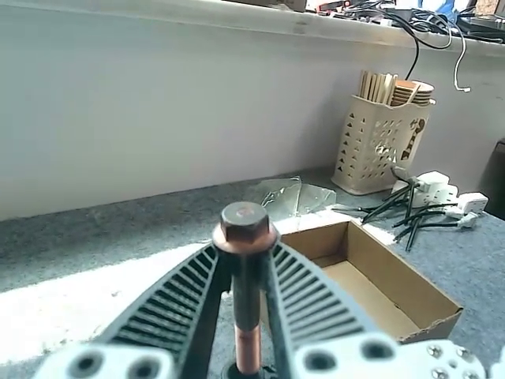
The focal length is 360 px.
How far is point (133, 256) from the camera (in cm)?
41.3
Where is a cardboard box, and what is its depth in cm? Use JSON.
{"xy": [405, 305], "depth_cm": 35.9}
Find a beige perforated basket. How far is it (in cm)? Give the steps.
Pixel: (381, 137)
Endpoints: (362, 194), (391, 106)
Span in pixels = √((391 − 362)² + (194 − 106)²) = 93 px
Real span ≈ 15.7 cm
Depth = focal length × real span / span in pixels = 360 × 15.7 / 93 = 60.8 cm
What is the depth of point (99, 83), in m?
0.426
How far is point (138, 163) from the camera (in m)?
0.494
